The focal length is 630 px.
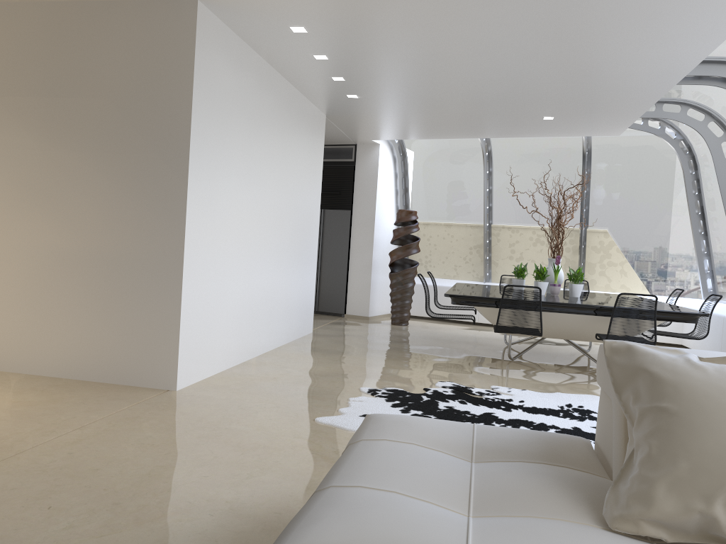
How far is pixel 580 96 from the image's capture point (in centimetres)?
660

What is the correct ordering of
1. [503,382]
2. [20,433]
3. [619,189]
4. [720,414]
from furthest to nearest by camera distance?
[619,189]
[503,382]
[20,433]
[720,414]

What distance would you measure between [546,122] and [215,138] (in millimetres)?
4571

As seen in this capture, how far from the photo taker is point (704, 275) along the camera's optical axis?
9.43 meters

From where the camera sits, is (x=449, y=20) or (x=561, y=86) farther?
(x=561, y=86)

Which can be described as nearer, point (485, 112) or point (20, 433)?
point (20, 433)

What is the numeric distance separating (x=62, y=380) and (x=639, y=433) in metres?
4.39

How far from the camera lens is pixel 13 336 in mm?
4959

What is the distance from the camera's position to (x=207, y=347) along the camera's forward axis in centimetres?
519

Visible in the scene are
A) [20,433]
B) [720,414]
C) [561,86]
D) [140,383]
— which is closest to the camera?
[720,414]

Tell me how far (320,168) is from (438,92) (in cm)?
209

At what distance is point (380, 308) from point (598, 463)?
8.64 meters

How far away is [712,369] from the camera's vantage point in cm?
166

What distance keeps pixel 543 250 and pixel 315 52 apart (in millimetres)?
6098

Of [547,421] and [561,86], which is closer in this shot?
[547,421]

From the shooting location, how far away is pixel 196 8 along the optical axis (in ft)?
15.1

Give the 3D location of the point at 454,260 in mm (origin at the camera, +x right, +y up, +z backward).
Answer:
(1631, 208, -11169)

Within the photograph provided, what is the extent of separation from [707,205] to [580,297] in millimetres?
3401

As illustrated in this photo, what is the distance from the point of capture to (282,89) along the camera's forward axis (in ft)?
21.6

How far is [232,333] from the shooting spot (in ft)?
18.7

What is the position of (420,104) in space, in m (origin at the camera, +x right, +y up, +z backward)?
(0.68, 1.97, -7.40)

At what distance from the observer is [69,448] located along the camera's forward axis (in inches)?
131

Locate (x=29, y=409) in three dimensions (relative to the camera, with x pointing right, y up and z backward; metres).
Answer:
(-2.12, -0.87, -3.99)
